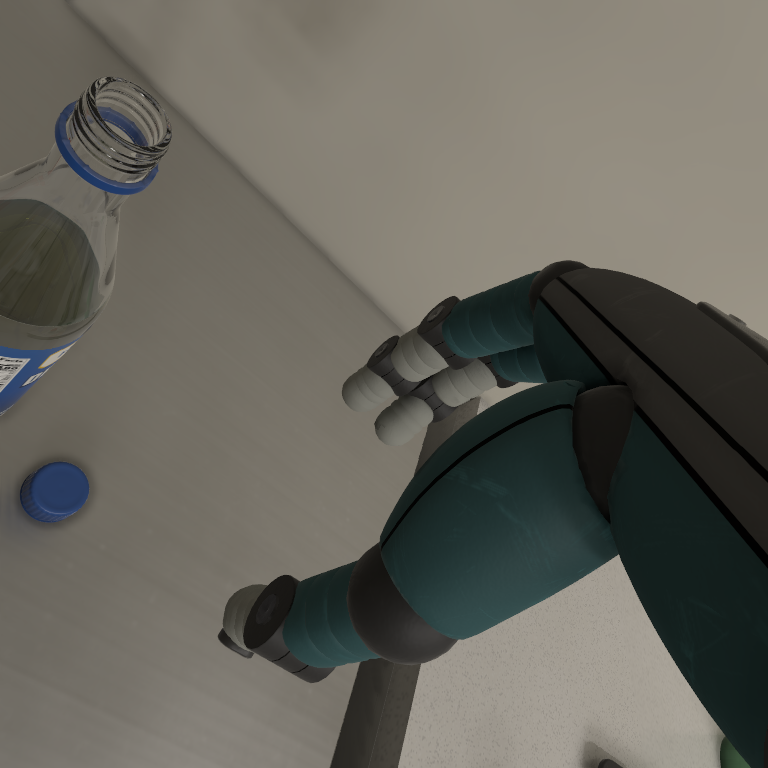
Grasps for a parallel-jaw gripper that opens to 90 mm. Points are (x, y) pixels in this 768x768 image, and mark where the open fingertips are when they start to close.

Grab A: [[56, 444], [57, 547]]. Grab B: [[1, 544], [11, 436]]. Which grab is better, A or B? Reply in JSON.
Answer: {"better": "A", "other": "slips"}

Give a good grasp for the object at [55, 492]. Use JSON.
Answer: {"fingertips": [[22, 455], [78, 532]]}

